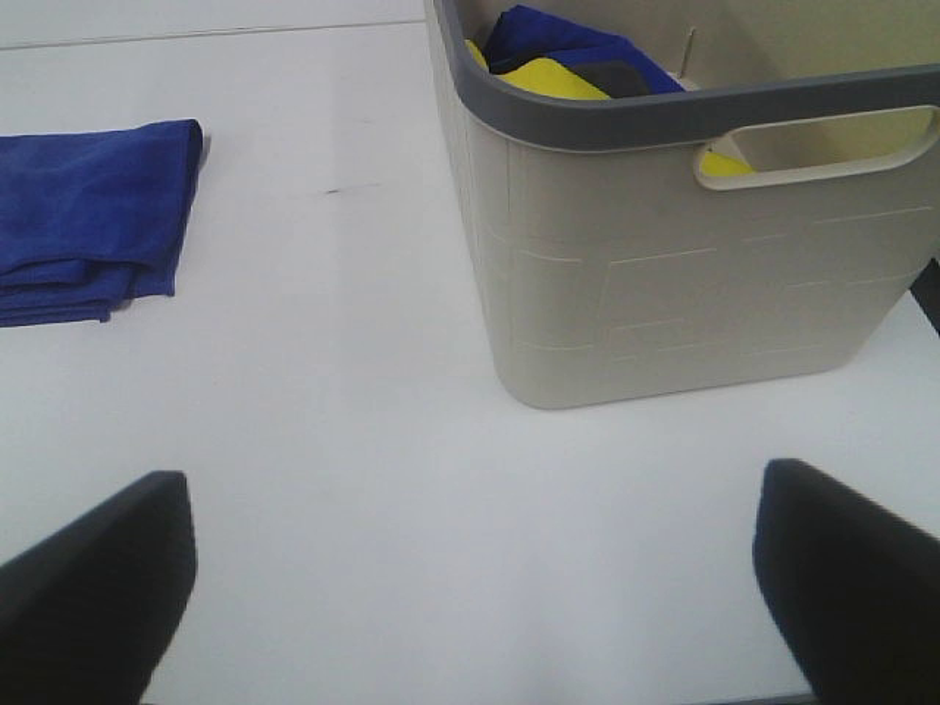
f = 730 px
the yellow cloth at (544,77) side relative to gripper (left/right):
Right
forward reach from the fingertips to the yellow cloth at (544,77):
41.3 cm
